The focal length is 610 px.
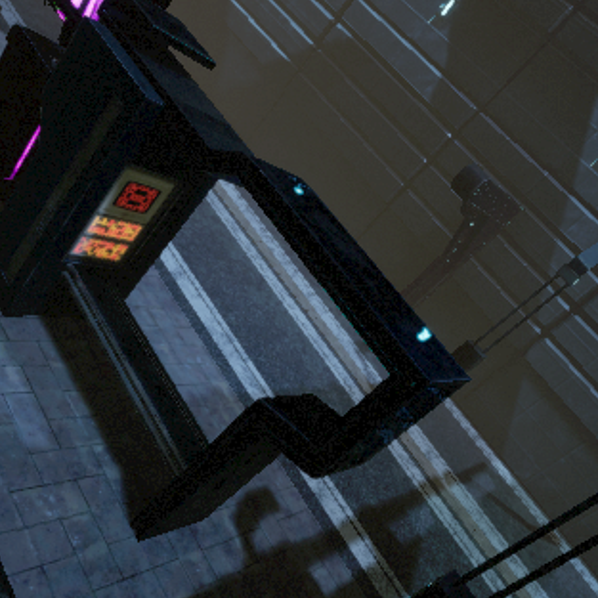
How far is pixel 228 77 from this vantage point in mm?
23728

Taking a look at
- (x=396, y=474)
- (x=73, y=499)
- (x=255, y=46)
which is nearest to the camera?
(x=73, y=499)

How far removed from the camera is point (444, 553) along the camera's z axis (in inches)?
443

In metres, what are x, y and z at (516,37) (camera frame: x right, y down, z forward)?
(5.91, -7.12, 18.31)

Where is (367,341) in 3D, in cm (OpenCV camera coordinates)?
(57, 38, 531)

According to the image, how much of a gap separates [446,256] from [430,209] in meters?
2.18

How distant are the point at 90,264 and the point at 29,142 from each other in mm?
2289

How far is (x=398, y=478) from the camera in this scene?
12140 millimetres

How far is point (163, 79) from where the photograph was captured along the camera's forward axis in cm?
712

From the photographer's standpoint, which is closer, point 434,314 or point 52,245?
point 52,245

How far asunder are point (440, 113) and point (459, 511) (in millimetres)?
11618

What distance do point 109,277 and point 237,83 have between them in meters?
16.8

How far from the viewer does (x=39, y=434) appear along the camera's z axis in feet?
21.9

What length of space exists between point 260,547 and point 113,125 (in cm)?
556

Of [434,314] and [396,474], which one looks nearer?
[396,474]

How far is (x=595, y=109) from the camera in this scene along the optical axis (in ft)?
56.0

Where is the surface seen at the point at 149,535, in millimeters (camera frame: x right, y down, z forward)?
(-1710, 2711, 6615)

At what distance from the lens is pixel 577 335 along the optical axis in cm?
1650

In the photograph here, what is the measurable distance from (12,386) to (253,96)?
18.2 metres

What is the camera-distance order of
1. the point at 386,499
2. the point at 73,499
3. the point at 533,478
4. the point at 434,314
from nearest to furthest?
the point at 73,499 < the point at 386,499 < the point at 533,478 < the point at 434,314

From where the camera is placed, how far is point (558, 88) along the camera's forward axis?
17593mm

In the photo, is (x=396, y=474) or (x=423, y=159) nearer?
(x=396, y=474)

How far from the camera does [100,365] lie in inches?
326
